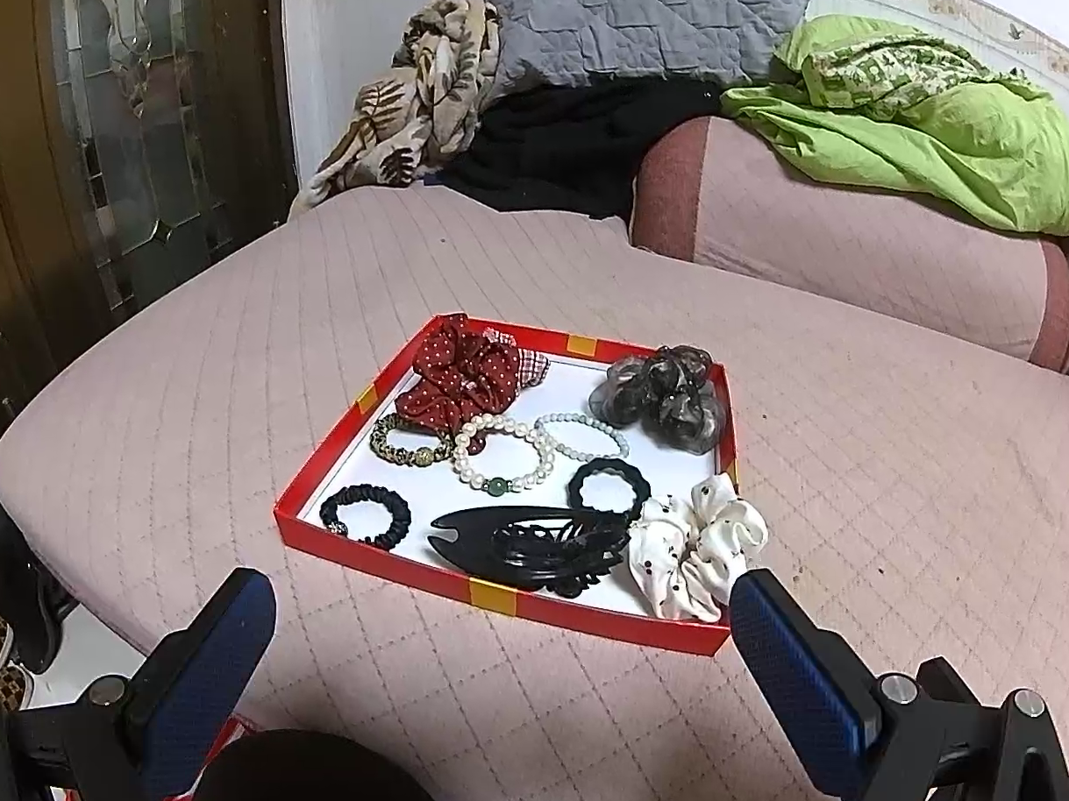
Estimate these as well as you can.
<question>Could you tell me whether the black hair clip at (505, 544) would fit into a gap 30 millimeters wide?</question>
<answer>No</answer>
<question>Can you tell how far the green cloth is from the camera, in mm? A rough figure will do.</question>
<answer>537 millimeters</answer>
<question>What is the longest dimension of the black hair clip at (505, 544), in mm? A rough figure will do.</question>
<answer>103 millimeters</answer>
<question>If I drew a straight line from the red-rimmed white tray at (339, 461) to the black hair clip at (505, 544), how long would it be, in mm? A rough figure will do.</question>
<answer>144 millimeters</answer>
